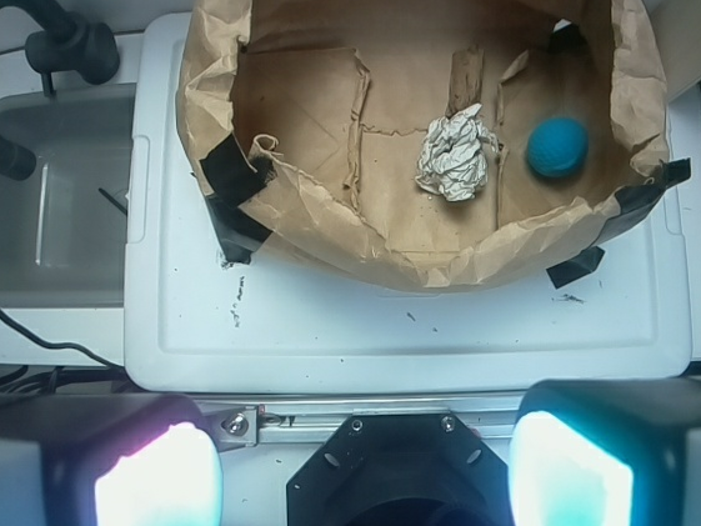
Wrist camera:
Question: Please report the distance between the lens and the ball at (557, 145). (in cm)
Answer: 27.1 centimeters.

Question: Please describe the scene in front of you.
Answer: A brown paper container, held with pieces of black tape, sits open on a white plastic surface, with a blue round object and a crumpled silvery-white wad inside. A grey bin is partly visible on the left. Along the bottom are a metal rail, a black bracket and two dark shapes with bright glowing faces.

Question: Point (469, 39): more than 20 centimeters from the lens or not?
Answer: Yep.

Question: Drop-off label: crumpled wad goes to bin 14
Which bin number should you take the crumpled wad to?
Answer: The crumpled wad should go to bin 14.

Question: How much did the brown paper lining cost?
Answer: Can't tell from a photo

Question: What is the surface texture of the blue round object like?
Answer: Bumpy or dimpled

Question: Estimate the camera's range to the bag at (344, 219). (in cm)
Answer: 17.9 centimeters.

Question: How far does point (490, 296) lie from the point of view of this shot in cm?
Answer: 29.0 centimeters.

